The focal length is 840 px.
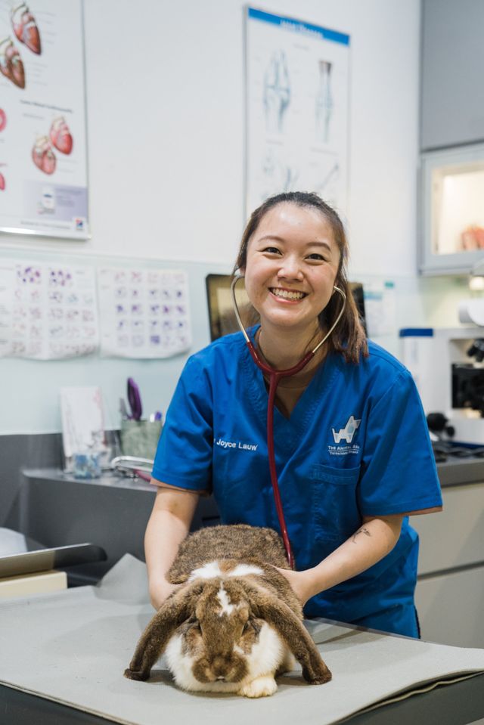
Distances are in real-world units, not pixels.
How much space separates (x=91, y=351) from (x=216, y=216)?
606mm

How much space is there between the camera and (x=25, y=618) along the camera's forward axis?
4.48ft

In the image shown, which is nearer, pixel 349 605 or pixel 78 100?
pixel 349 605

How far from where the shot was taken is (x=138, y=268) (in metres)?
2.26

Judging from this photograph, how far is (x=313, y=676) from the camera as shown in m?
1.03

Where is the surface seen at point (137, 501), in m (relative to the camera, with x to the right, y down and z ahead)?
(-0.21, 0.29, 1.72)

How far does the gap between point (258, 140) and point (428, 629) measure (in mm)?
1511

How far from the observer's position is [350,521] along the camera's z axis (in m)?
1.38

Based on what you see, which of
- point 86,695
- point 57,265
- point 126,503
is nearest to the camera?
point 86,695

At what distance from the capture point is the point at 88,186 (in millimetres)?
2166

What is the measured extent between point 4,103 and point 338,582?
1402mm

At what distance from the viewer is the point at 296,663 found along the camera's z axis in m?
1.09

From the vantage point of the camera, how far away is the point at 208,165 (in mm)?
2461

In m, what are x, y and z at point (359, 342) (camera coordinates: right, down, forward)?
(0.19, -0.03, 1.38)

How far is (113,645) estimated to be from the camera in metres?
1.22

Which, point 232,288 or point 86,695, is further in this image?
point 232,288

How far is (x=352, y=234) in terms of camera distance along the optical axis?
2.89 meters

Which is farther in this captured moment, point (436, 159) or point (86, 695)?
point (436, 159)

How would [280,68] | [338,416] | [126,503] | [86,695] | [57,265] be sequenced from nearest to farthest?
[86,695], [338,416], [126,503], [57,265], [280,68]

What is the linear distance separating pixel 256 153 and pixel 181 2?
0.48 metres

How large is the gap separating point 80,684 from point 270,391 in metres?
0.54

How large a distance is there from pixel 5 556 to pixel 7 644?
1.26 feet

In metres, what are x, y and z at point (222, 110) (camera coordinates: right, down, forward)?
(-0.06, -0.75, 2.49)
